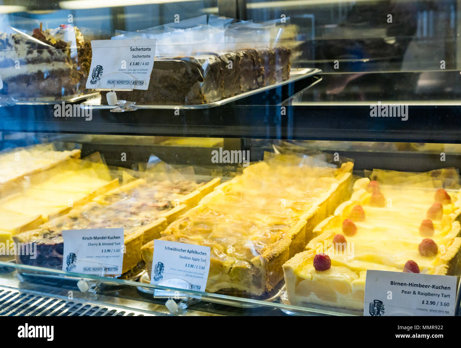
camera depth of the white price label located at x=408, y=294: 0.692 m
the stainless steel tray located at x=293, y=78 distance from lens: 0.861 m
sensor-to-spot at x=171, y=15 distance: 0.969 m
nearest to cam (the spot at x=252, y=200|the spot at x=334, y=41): the spot at x=252, y=200
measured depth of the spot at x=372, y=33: 1.119 m
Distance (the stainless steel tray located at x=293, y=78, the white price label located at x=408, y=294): 0.326 m
